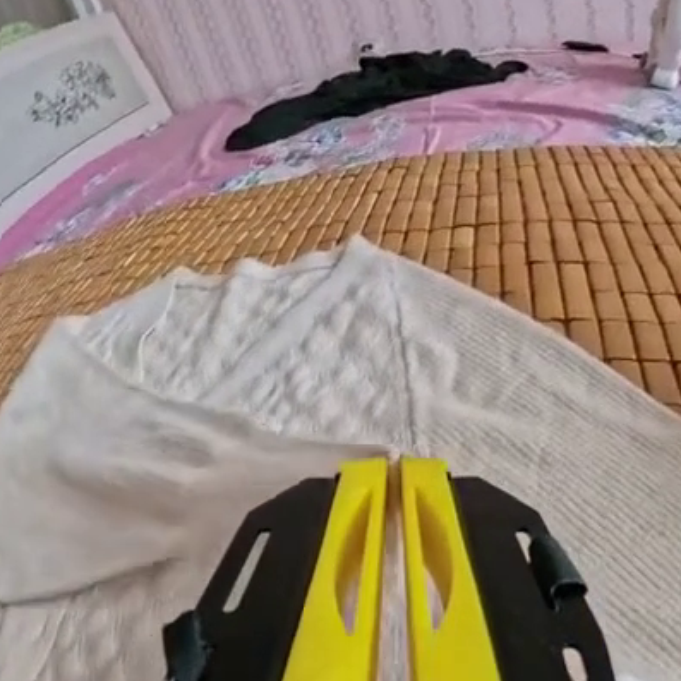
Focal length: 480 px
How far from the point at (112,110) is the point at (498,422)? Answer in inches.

69.5 in.

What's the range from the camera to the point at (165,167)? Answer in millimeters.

1080 mm.

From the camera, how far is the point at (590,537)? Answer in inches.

7.6 in.

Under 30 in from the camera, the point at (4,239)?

No.

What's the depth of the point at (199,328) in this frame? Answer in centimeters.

44.8 cm.

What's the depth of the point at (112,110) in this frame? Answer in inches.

60.1 in.

